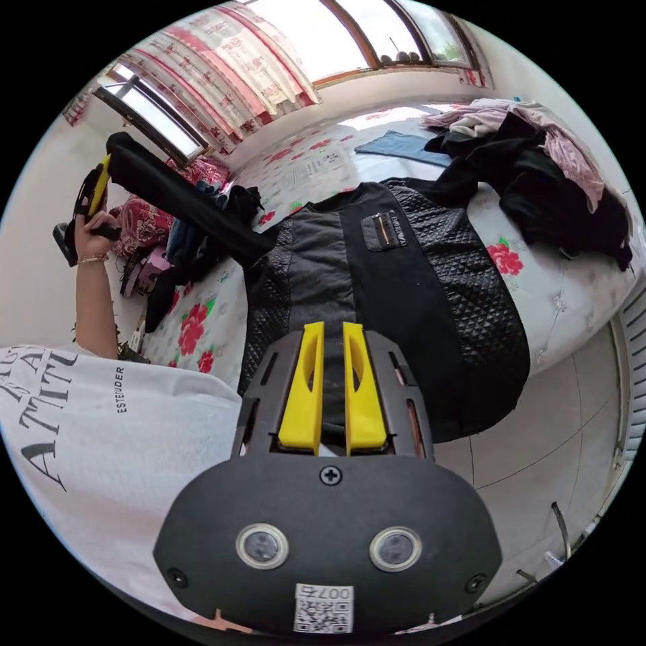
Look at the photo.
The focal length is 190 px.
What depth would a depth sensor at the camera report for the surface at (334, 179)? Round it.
23 inches.
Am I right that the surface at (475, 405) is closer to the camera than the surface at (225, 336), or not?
Yes.
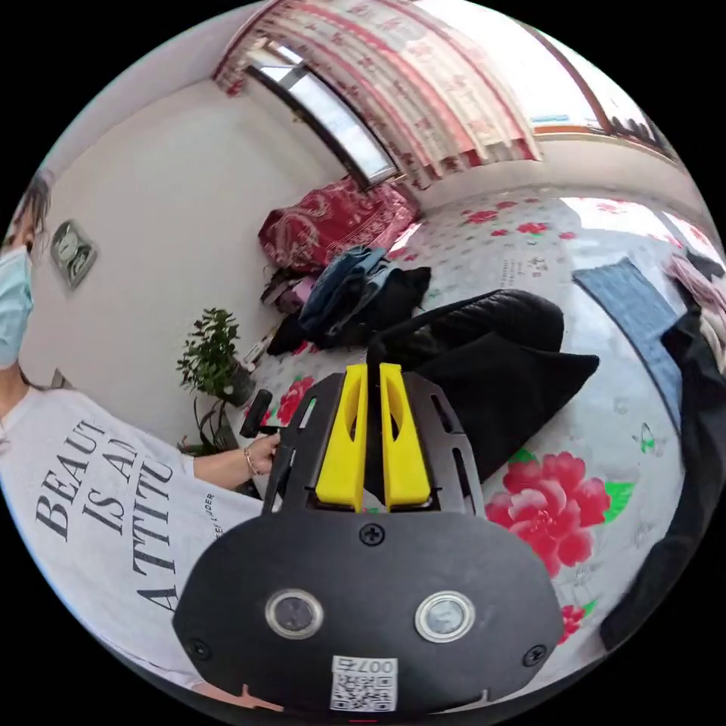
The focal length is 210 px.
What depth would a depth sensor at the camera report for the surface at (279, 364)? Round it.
43 inches.
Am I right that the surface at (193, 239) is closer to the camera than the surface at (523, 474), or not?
No.
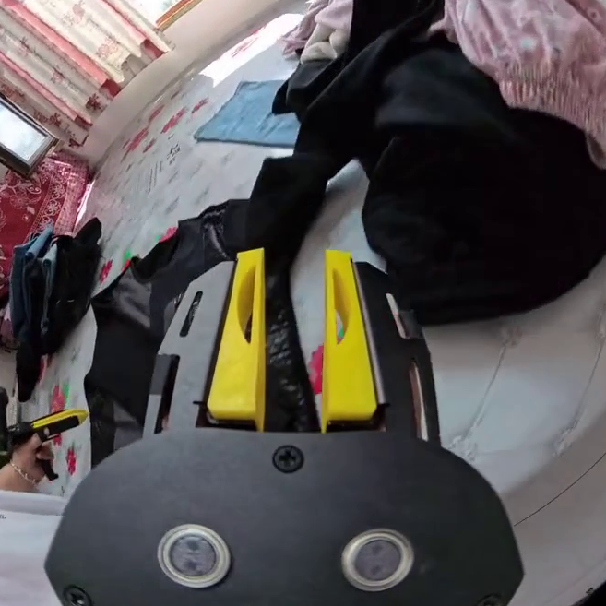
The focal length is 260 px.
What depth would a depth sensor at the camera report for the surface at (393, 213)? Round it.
10 inches.
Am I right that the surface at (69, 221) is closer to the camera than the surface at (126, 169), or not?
No.
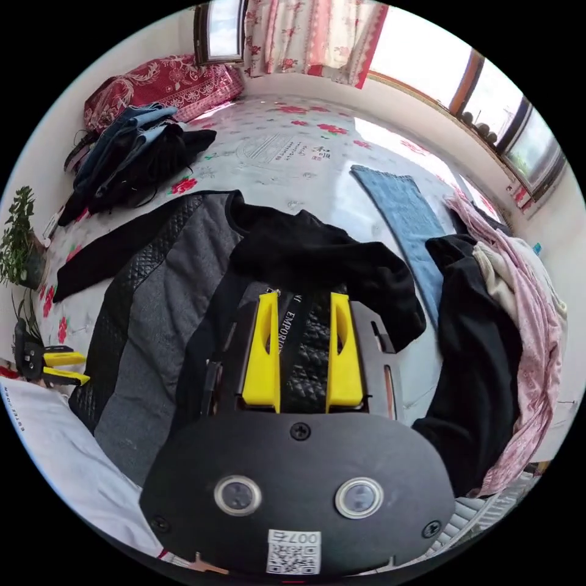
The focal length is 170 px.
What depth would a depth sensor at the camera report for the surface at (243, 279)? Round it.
11 inches.
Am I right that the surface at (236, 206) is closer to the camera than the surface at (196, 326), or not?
No.
